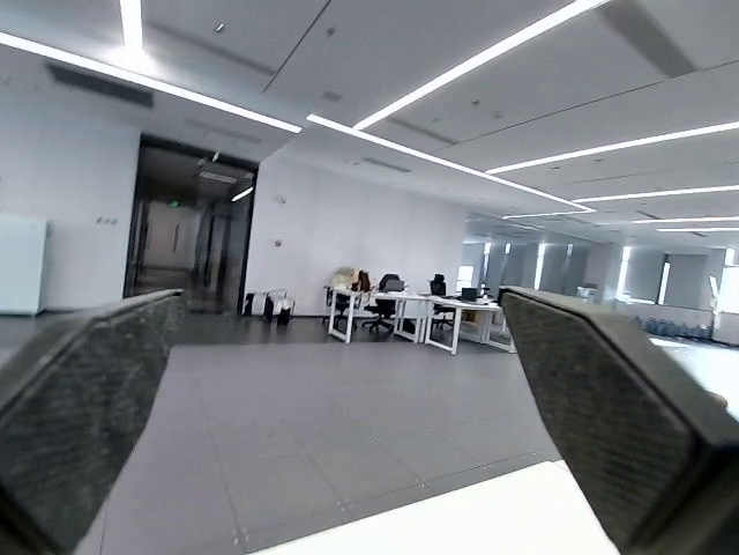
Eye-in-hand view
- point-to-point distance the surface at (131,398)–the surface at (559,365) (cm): 9.8
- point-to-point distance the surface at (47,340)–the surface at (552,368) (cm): 10.6
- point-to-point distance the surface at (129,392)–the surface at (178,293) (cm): 2.9
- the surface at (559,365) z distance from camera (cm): 7.9
